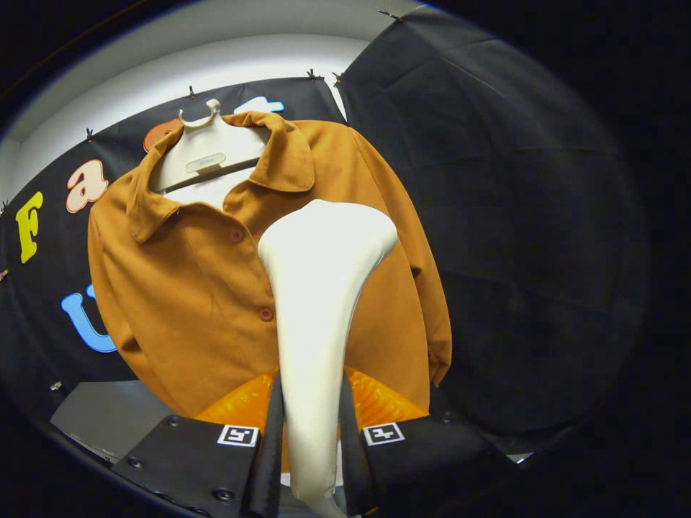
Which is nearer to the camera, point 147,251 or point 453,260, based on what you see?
point 147,251

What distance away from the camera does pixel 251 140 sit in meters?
0.241

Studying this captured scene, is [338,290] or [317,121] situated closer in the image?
[338,290]

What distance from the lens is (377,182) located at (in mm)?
308

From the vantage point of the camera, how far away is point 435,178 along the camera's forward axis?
687 millimetres

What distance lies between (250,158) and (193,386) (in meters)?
0.320

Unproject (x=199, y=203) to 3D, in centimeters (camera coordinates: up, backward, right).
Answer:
(6.6, -19.7, -14.3)

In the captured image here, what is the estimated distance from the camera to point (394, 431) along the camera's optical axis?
6.1cm

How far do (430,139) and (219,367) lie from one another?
85.7 cm

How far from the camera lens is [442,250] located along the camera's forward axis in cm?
73.3

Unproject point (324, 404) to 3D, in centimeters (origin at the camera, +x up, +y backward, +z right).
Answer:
(-8.5, -9.9, -0.8)

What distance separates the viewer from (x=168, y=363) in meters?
0.185

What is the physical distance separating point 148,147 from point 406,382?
1062 mm

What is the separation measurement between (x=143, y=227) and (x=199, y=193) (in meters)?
0.079

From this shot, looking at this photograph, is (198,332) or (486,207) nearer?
(198,332)

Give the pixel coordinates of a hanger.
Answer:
(209, 155)

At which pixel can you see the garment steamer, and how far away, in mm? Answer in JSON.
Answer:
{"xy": [317, 316], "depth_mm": 117}

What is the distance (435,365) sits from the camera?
375 millimetres

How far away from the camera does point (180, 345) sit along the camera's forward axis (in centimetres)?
19.4
